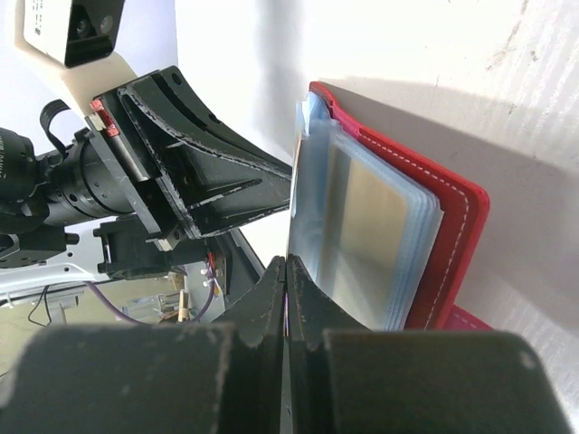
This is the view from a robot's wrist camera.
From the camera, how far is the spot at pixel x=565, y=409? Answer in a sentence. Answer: That's 4 in.
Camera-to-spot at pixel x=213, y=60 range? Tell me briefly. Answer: Around 17 in.
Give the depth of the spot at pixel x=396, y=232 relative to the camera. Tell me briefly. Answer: Approximately 4 in.
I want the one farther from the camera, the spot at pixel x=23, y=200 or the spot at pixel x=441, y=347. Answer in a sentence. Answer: The spot at pixel x=23, y=200 is further away.
